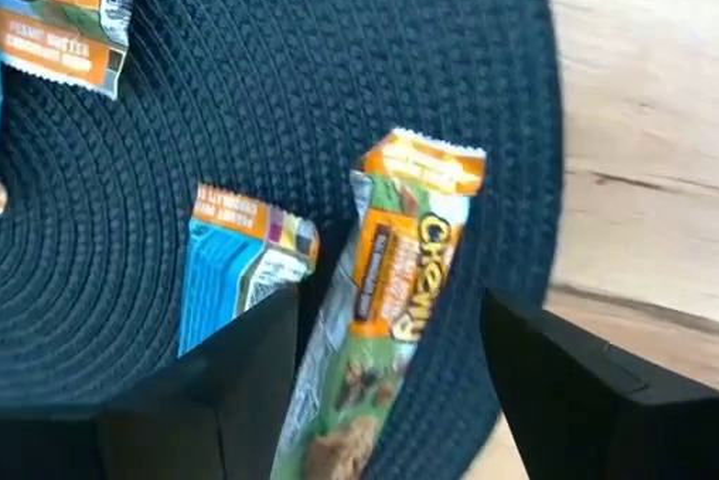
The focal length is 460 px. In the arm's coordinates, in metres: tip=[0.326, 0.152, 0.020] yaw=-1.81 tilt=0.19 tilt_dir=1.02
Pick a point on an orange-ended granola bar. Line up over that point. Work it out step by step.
Orange-ended granola bar: at (389, 289)
Spot straight below the gripper: (390, 303)
Gap right in the picture ≈ -0.001 m
Gap up in the picture ≈ 0.004 m
Picture right, in the arm's axes = (cos(yaw), sin(yaw)) = (cos(-1.81), sin(-1.81)) = (-0.237, -0.972)
Picture up, in the arm's axes = (-sin(yaw), cos(yaw)) = (0.972, -0.237)
Move = gap right × picture right + gap up × picture up = -0.001 × (-0.237, -0.972) + 0.004 × (0.972, -0.237) = (0.004, 0.000) m
New position = tip + move = (0.326, 0.152) + (0.004, 0.000) = (0.330, 0.152) m
Distance to move = √(0.004² + 0.000²) = 0.004 m
Lined up before the move (within 0.02 m)? 0.004 < 0.02, so yes
